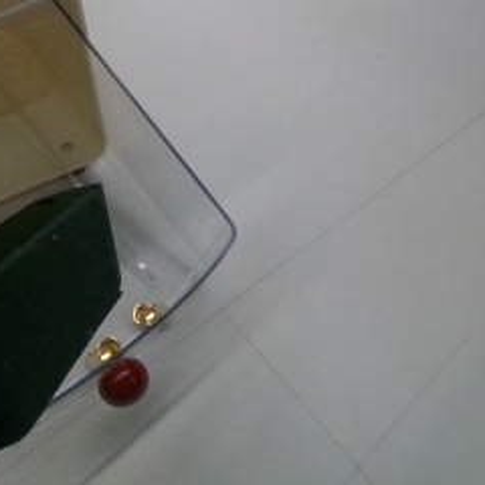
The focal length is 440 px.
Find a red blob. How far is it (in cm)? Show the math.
Pixel: (122, 384)
Edges: (110, 368), (138, 397)
Apparent span = sqrt((138 - 110)^2 + (397 - 368)^2) = 40 px
Real span: about 1.4 cm
Depth = focal length * real span / apparent span = 440 * 1.4 / 40 = 15.4 cm
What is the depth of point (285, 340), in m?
0.21
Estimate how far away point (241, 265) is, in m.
0.22
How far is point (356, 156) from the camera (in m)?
0.27
